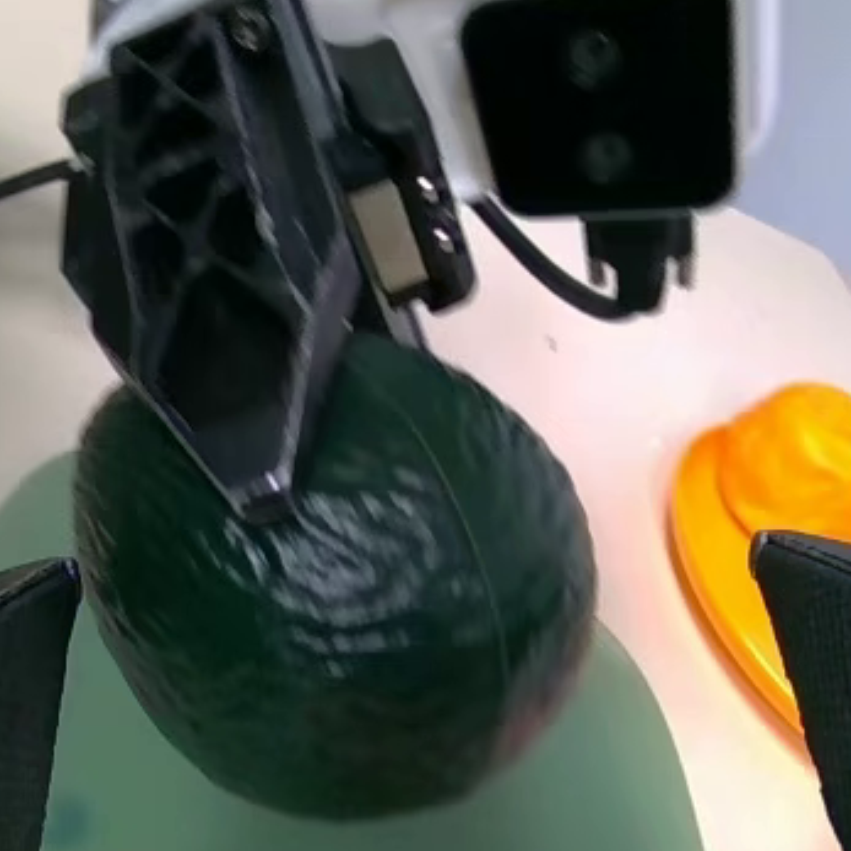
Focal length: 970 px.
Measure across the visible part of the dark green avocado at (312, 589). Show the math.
True size ≈ 5.0 cm
Endpoints: (102, 635), (586, 530)
Apparent size = √((586 - 102)² + (635 - 530)²) = 495 px
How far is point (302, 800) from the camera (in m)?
0.091
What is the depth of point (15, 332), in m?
0.288
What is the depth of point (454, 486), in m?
0.088
